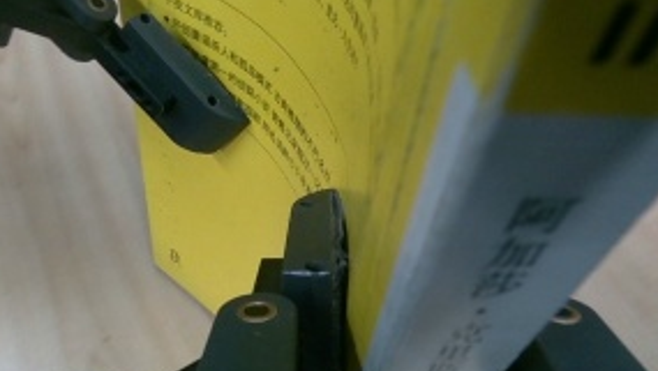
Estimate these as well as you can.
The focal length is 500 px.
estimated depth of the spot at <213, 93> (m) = 0.139
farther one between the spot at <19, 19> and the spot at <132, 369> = spot at <132, 369>
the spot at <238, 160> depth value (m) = 0.165
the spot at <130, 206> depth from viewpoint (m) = 0.274
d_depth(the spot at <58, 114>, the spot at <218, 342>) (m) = 0.246
